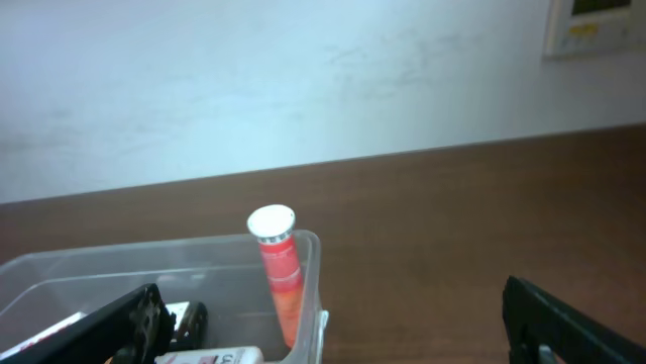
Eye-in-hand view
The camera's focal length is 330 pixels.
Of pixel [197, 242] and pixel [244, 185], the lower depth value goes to pixel [197, 242].
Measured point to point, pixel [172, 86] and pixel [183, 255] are 398 millimeters apart.
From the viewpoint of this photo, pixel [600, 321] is 277 millimeters away.
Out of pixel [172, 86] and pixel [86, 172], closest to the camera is pixel [172, 86].
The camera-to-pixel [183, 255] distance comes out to 315 millimeters.
